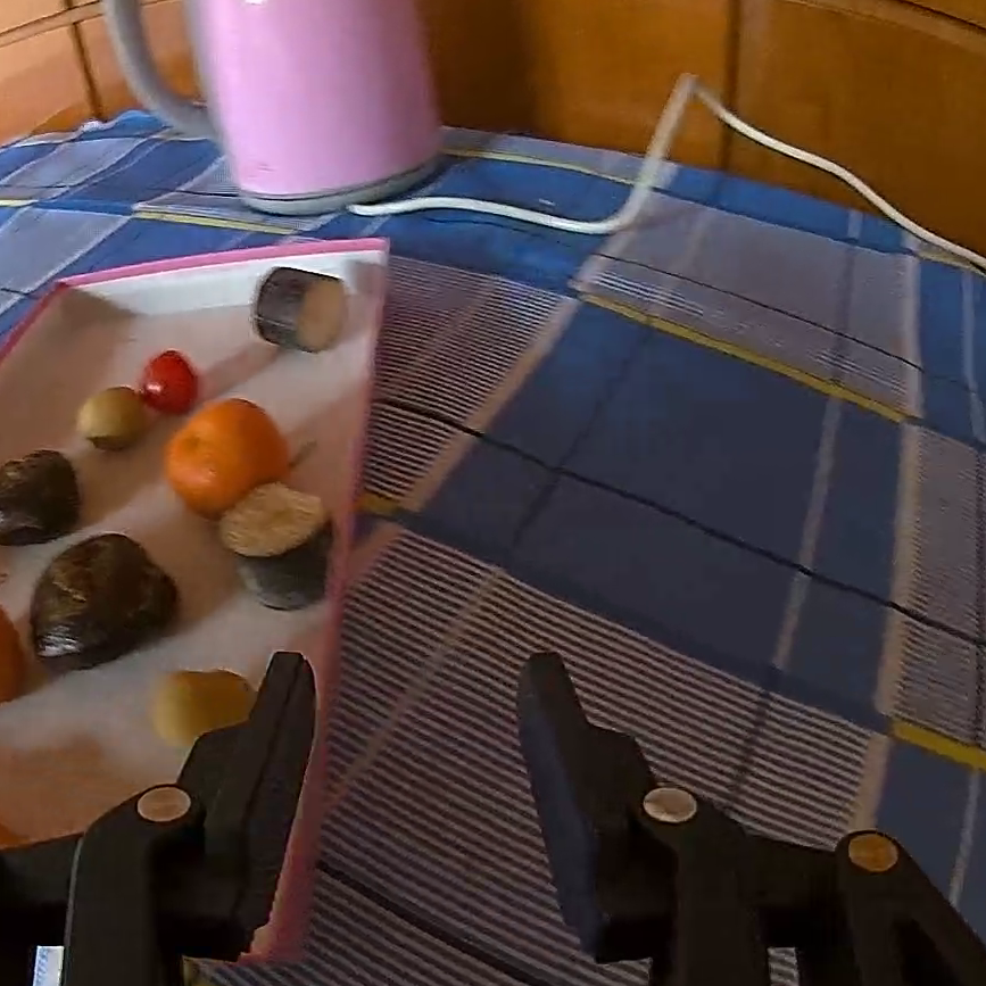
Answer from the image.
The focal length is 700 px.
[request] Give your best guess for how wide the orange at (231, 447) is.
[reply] 1.6 in
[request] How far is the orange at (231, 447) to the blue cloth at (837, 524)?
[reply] 8.6 in
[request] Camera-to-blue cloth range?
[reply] 8.9 in
